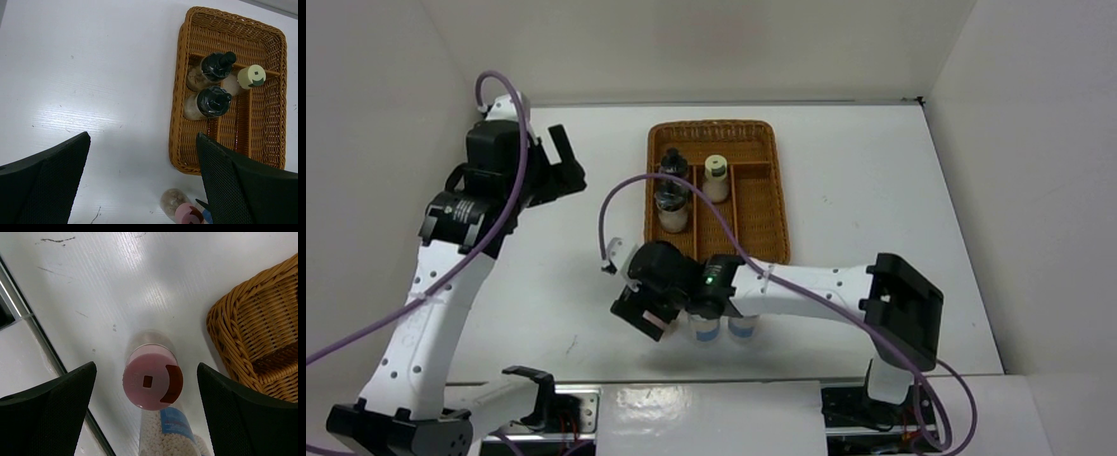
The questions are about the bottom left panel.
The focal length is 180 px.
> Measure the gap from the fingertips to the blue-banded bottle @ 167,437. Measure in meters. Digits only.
0.070
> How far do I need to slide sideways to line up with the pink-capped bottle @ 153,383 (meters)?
right 0.006
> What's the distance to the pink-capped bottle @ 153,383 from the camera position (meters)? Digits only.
0.138
